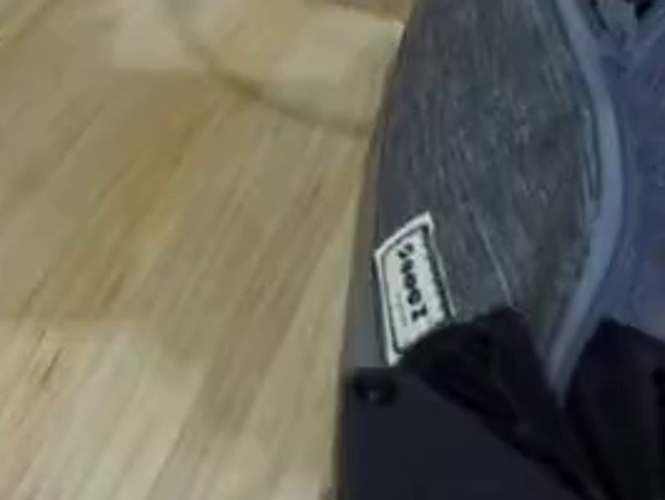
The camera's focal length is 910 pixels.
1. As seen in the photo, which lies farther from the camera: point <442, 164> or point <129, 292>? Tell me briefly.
Point <129, 292> is more distant.
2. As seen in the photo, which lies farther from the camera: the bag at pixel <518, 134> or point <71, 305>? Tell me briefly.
Point <71, 305> is more distant.
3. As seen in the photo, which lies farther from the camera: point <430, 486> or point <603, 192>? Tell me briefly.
Point <603, 192> is more distant.
